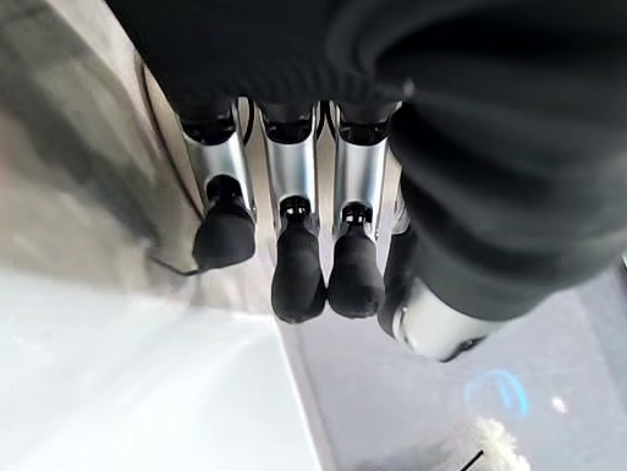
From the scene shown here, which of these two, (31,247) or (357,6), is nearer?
(357,6)

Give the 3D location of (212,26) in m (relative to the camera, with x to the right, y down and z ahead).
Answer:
(-0.016, -0.033, 0.065)

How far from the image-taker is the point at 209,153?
0.378 ft

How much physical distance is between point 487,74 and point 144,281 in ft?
0.332

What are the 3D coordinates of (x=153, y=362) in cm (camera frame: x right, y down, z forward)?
(-4.8, 3.8, 11.5)

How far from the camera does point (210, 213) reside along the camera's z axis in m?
0.120

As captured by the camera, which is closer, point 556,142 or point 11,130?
point 556,142

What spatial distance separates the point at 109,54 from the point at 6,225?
2.54 inches

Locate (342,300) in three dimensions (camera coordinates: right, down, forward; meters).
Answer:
(0.010, 0.021, 0.122)

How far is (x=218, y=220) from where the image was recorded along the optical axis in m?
0.117

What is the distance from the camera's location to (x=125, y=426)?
0.100 meters

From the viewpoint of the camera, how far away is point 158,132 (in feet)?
0.446

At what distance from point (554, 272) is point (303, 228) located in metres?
0.089

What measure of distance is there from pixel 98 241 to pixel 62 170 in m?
0.017

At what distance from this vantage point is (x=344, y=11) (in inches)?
2.20

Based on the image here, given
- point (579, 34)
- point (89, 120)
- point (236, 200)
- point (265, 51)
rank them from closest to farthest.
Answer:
1. point (579, 34)
2. point (265, 51)
3. point (89, 120)
4. point (236, 200)

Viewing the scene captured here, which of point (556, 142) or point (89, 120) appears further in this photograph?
point (89, 120)

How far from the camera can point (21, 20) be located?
80mm

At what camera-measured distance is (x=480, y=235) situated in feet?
0.239

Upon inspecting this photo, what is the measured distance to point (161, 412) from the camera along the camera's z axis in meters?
0.122

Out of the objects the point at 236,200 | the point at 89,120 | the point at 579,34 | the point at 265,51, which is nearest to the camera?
the point at 579,34

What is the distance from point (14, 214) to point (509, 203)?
0.281 feet
